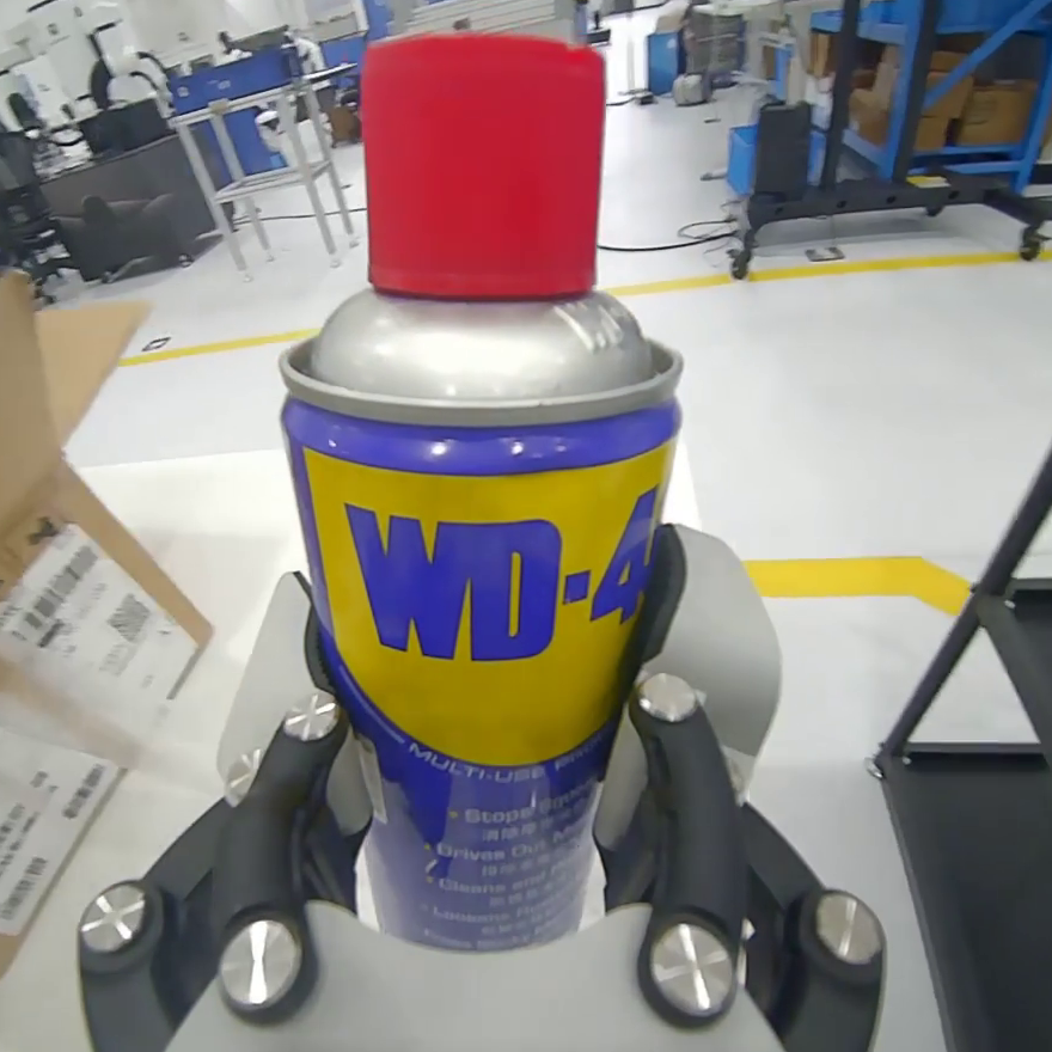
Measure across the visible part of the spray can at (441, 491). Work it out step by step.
Real size ≈ 5.4 cm
Edge pixels: (295, 491), (664, 491)
Apparent size = 664 − 295 = 369 px
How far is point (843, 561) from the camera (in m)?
1.17
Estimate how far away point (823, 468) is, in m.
1.35
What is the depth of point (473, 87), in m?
0.06
